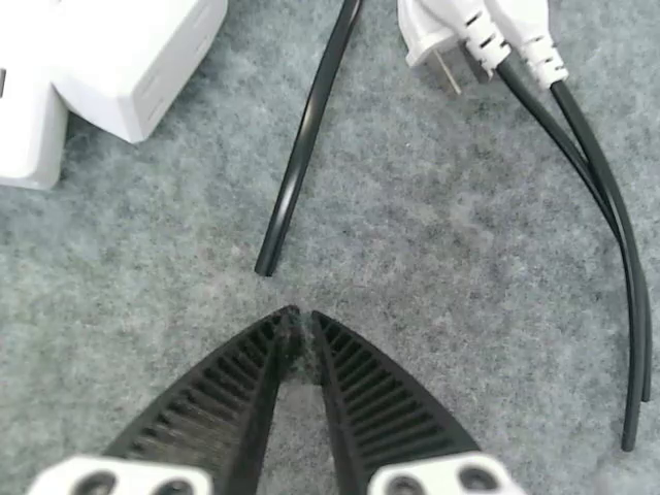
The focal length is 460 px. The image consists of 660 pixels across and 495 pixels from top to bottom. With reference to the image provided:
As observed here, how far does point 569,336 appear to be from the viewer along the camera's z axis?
0.504ft

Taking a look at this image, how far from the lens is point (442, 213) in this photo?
5.68 inches

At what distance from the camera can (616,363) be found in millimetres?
158

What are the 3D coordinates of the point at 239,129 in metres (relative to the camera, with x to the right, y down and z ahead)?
(-0.028, -0.033, 0.130)

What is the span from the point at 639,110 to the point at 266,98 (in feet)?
0.429

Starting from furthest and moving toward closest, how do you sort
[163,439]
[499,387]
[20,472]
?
[499,387]
[20,472]
[163,439]

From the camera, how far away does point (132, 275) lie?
0.403ft

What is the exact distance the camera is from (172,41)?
0.339 feet

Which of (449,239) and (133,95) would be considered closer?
(133,95)

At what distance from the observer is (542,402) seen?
150 millimetres

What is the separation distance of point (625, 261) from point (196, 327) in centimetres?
13.1

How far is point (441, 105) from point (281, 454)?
11.3 cm

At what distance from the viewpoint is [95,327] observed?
12.0cm

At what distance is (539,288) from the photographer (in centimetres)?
15.2

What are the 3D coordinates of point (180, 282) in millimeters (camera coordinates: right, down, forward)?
(-43, 9, 126)

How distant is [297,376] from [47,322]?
0.065 m

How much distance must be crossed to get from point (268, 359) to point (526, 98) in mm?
106

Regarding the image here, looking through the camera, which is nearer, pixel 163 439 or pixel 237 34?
pixel 163 439

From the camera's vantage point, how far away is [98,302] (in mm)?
121

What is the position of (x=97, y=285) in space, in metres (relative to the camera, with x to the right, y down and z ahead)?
(-0.063, 0.009, 0.121)

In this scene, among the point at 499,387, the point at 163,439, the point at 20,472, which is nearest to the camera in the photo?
the point at 163,439

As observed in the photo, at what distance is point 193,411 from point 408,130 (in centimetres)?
9.9

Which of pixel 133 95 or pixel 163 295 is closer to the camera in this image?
pixel 133 95
